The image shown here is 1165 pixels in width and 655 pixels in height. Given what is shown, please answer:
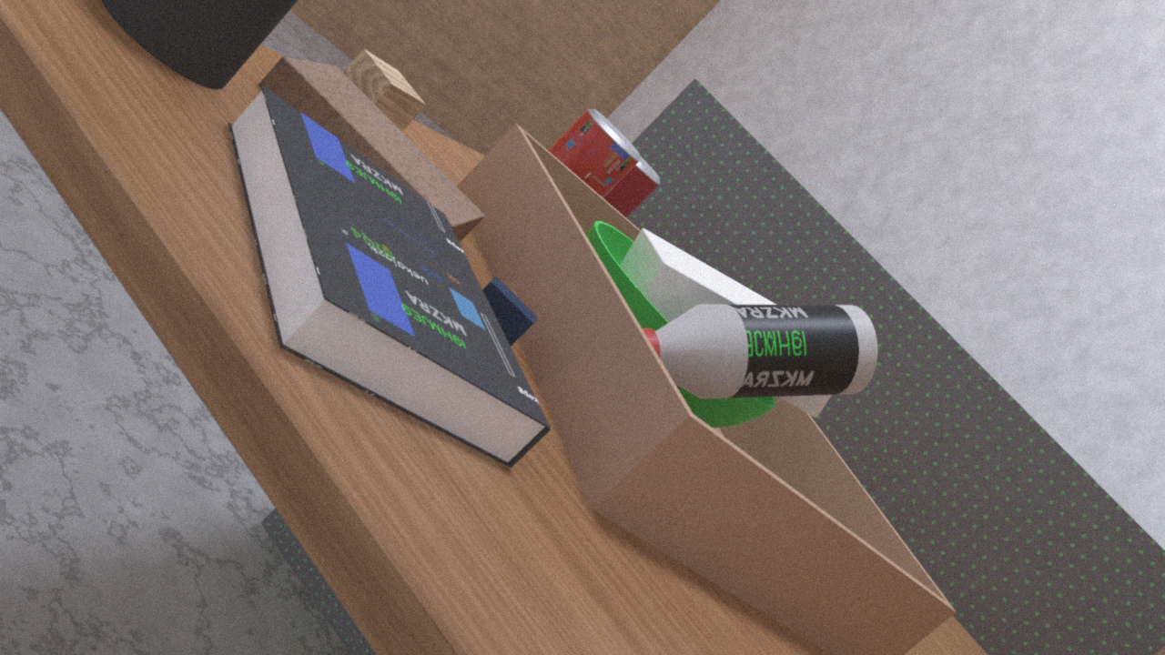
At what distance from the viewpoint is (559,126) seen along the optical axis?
4.774 meters

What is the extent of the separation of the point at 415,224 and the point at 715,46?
4.152 meters

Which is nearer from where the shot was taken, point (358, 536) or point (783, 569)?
point (358, 536)

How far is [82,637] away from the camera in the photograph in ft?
3.704

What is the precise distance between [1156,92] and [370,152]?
308.2cm

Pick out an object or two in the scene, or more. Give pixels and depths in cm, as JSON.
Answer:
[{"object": "box", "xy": [369, 134], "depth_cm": 70.7}]

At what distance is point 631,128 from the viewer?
4683mm

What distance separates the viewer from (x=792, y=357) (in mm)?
689

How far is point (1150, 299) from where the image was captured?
2.861 meters

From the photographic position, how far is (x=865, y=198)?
11.988 ft

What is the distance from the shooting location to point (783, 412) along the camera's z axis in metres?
0.925

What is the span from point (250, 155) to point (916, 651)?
68.2 centimetres

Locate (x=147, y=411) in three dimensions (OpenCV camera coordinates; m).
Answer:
(-0.611, 0.118, 1.509)

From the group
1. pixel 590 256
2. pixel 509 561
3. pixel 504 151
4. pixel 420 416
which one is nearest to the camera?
pixel 509 561

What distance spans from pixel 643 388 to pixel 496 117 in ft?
13.664

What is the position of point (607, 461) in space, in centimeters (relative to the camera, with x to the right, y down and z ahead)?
(1.4, 7.4, 59.0)

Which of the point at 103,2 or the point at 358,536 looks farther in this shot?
the point at 103,2

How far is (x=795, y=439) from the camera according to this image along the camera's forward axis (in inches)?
35.43
